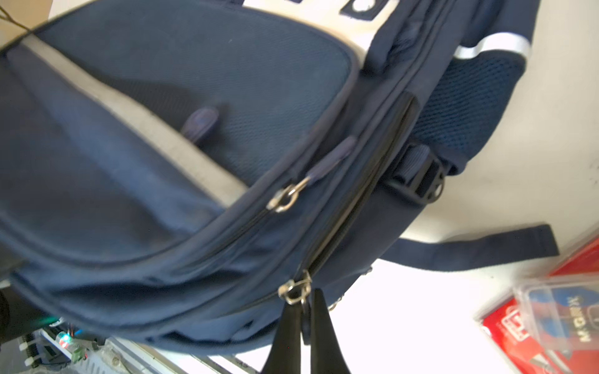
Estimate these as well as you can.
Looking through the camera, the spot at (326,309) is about 7.2 cm away.
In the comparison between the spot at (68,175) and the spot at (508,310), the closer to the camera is the spot at (68,175).
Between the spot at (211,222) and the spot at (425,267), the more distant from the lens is the spot at (425,267).
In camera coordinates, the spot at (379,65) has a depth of 11.2 cm.
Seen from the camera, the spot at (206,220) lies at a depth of 7.2 cm.
